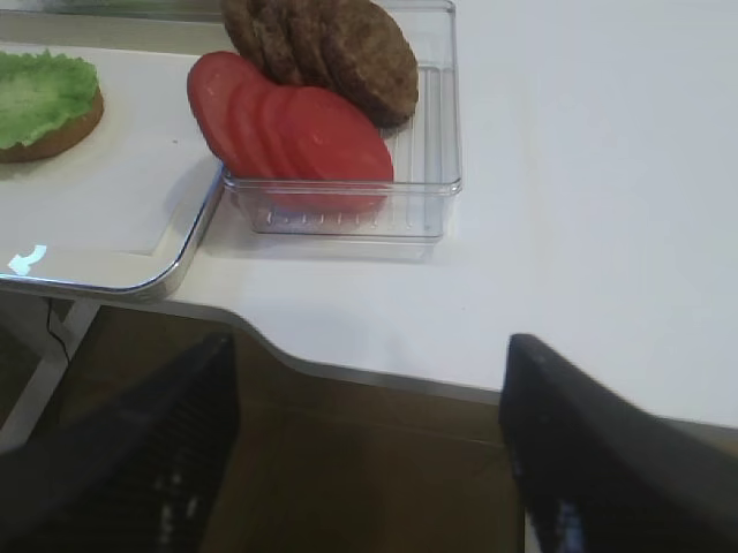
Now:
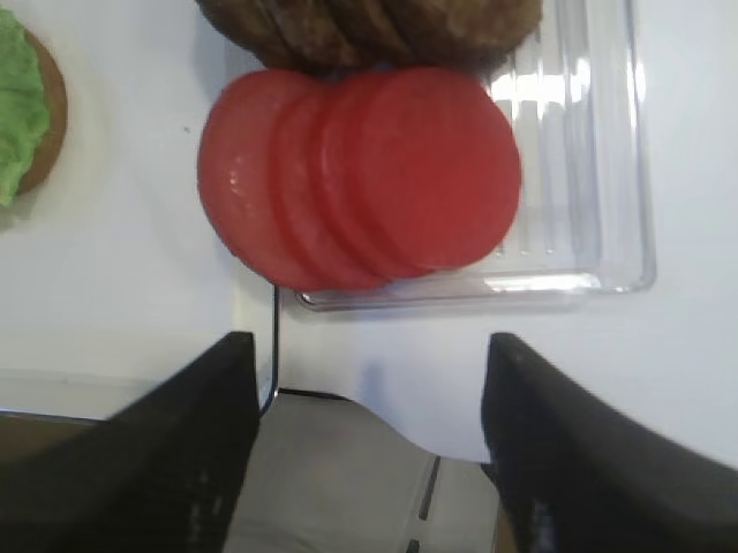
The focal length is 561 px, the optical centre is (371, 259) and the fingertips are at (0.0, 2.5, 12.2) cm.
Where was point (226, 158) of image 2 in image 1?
[208, 73]
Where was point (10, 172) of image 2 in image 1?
[42, 127]
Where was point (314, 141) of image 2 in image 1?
[264, 96]
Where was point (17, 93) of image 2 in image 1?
[74, 99]
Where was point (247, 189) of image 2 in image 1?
[216, 91]
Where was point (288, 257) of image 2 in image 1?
[229, 137]
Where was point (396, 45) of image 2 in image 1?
[325, 74]
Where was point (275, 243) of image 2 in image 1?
[224, 124]
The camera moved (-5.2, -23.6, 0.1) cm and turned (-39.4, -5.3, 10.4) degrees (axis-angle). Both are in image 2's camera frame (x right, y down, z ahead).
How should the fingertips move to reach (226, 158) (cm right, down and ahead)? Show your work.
In image 1: (208, 73)
Lens distortion: small
Corrected for the turn = (208, 73) rotated by (39.4, 5.3, -10.4) degrees = (70, -529)
Disparity in y = -529 - 158 = -687 px
Pixels from centre = -529 - 259 = -788 px
Depth = (focal length * move down - pixels from centre * move ahead) / disparity = (561 * (-23.6) - (-788) * 0.1) / (-687) = (-13239.6 - (-78.8)) / (-687) = -13160.8 / (-687) = 19.2 cm
Right of the camera = (x - centre x) * depth / focal length = (226 - 371) * 19.2 / 561 = -5.0 cm
Down from the camera = (y - centre y) * depth / focal length = (158 - 259) * 19.2 / 561 = -3.5 cm
Offset = (right, down, depth) - fingertips = (-5.0, -3.5, 19.2) - (0.0, 2.5, 12.2) = (-5.0, -6.0, 7.0) cm
If I closed now, would that point be between the fingertips? no
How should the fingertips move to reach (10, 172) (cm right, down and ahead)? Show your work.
In image 1: (42, 127)
Lens distortion: small
Corrected for the turn = (42, 127) rotated by (39.4, 5.3, -10.4) degrees = (-101, -325)
Disparity in y = -325 - 172 = -497 px
Pixels from centre = -325 - 259 = -584 px
Depth = (focal length * move down - pixels from centre * move ahead) / disparity = (561 * (-23.6) - (-584) * 0.1) / (-497) = (-13239.6 - (-58.4)) / (-497) = -13181.2 / (-497) = 26.5 cm
Right of the camera ~ -16.9 cm
Down from the camera ~ -4.0 cm
Offset = (right, down, depth) - fingertips = (-16.9, -4.0, 26.5) - (0.0, 2.5, 12.2) = (-16.9, -6.5, 14.3) cm
If I closed now, would that point be between the fingertips? no
